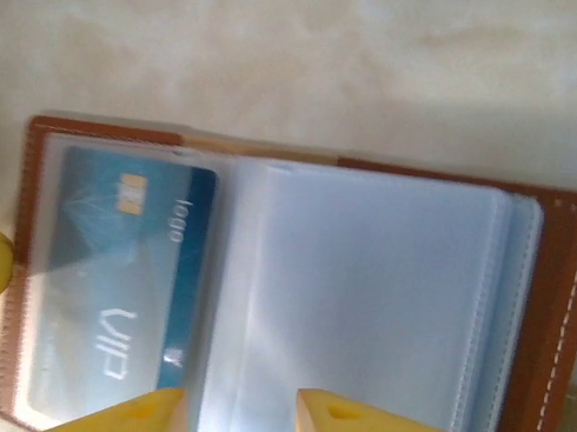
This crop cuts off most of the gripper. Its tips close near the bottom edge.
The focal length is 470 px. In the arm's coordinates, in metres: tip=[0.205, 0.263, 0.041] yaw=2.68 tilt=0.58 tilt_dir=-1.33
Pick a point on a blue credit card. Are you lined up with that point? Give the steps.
Blue credit card: pixel (119, 272)
Spot straight below the gripper: (282, 374)
Gap right in the image ≈ -0.049 m
Gap up in the image ≈ 0.025 m
Image right, in the arm's axes = (cos(yaw), sin(yaw)) = (cos(2.68), sin(2.68)) = (-0.895, 0.445)
Image up, in the arm's axes = (-sin(yaw), cos(yaw)) = (-0.445, -0.895)
Move = gap right × image right + gap up × image up = -0.049 × (-0.895, 0.445) + 0.025 × (-0.445, -0.895) = (0.033, -0.044) m
Goal = tip + move = (0.205, 0.263) + (0.033, -0.044) = (0.238, 0.219) m
Length of the move = √(0.033² + (-0.044)²) = 0.055 m
Lined up (within 0.02 m)? 0.055 ≥ 0.02, so no
